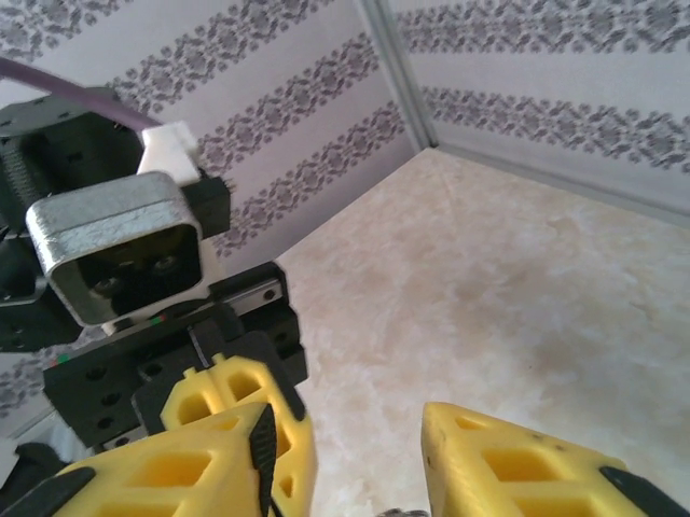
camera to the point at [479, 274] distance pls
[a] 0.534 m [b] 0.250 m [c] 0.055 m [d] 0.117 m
[a] 0.534 m
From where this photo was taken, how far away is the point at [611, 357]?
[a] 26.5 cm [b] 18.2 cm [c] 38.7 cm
[c] 38.7 cm
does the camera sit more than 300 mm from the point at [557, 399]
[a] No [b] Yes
[b] Yes
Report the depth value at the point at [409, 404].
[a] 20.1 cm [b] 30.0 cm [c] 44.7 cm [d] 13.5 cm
[c] 44.7 cm
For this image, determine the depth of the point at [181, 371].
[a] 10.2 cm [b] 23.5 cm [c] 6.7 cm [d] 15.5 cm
[d] 15.5 cm
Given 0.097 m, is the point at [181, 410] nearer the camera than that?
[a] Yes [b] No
[b] No
